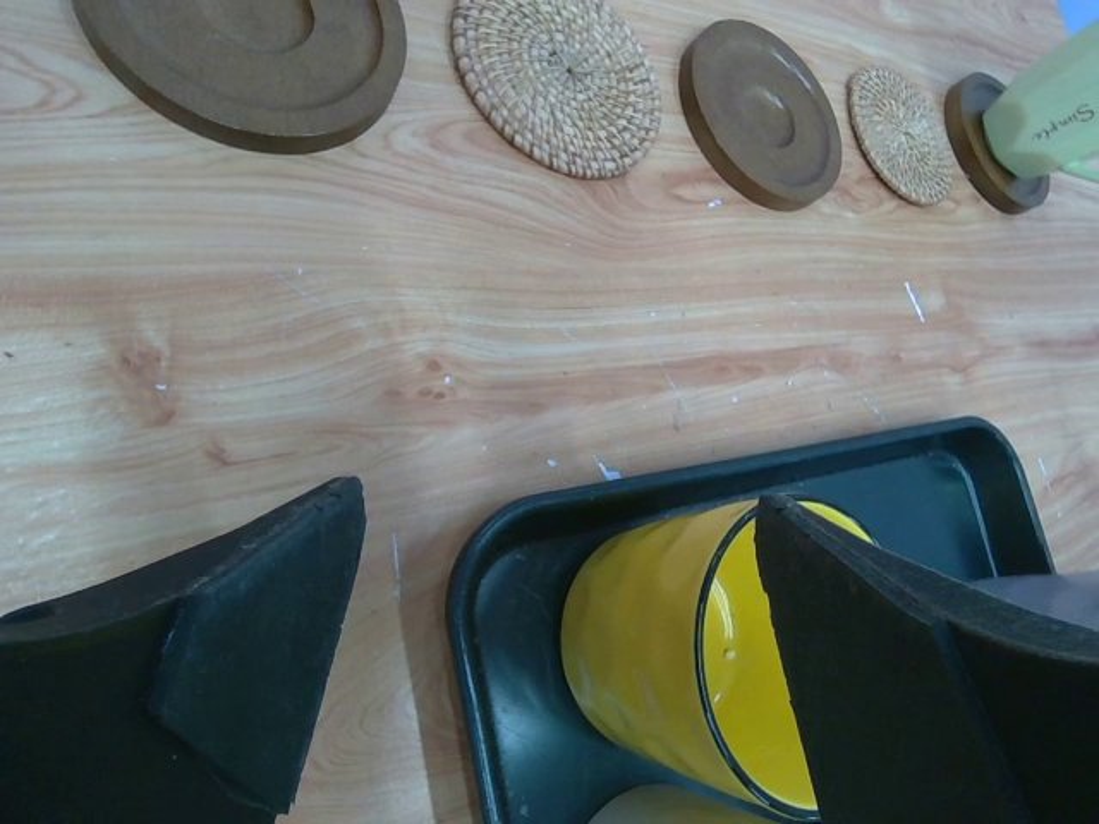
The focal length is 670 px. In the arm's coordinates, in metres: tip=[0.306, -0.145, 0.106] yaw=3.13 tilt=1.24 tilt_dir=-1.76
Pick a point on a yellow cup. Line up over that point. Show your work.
Yellow cup: pixel (670, 651)
Spot straight below the gripper: (430, 549)
Offset right in the image ≈ 0.048 m
Offset up in the image ≈ -0.031 m
Image right, in the arm's axes = (cos(yaw), sin(yaw)) = (cos(3.13), sin(3.13)) = (-1.000, 0.012)
Image up, in the arm's axes = (-sin(yaw), cos(yaw)) = (-0.012, -1.000)
Move = offset right · image right + offset up · image up = 0.048 · (-1.000, 0.012) + (-0.031) · (-0.012, -1.000) = (-0.048, 0.032) m
Goal = tip + move = (0.306, -0.145) + (-0.048, 0.032) = (0.258, -0.113) m
Distance to move = √((-0.048)² + 0.032²) = 0.058 m
Already lined up (within 0.02 m)? 0.058 ≥ 0.02, so no
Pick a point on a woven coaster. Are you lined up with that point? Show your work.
Woven coaster: pixel (555, 72)
Spot straight below the gripper: (430, 549)
Offset right in the image ≈ 0.034 m
Offset up in the image ≈ 0.213 m
Image right, in the arm's axes = (cos(yaw), sin(yaw)) = (cos(3.13), sin(3.13)) = (-1.000, 0.012)
Image up, in the arm's axes = (-sin(yaw), cos(yaw)) = (-0.012, -1.000)
Move = offset right · image right + offset up · image up = 0.034 · (-1.000, 0.012) + 0.213 · (-0.012, -1.000) = (-0.037, -0.213) m
Goal = tip + move = (0.306, -0.145) + (-0.037, -0.213) = (0.269, -0.358) m
Distance to move = √((-0.037)² + (-0.213)²) = 0.216 m
Lined up (within 0.02 m)? 0.216 ≥ 0.02, so no
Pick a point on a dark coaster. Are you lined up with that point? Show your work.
Dark coaster: pixel (761, 119)
Spot straight below the gripper: (430, 549)
Offset right in the image ≈ 0.159 m
Offset up in the image ≈ 0.244 m
Image right, in the arm's axes = (cos(yaw), sin(yaw)) = (cos(3.13), sin(3.13)) = (-1.000, 0.012)
Image up, in the arm's axes = (-sin(yaw), cos(yaw)) = (-0.012, -1.000)
Move = offset right · image right + offset up · image up = 0.159 · (-1.000, 0.012) + 0.244 · (-0.012, -1.000) = (-0.162, -0.242) m
Goal = tip + move = (0.306, -0.145) + (-0.162, -0.242) = (0.144, -0.387) m
Distance to move = √((-0.162)² + (-0.242)²) = 0.291 m
Lined up (within 0.02 m)? 0.291 ≥ 0.02, so no
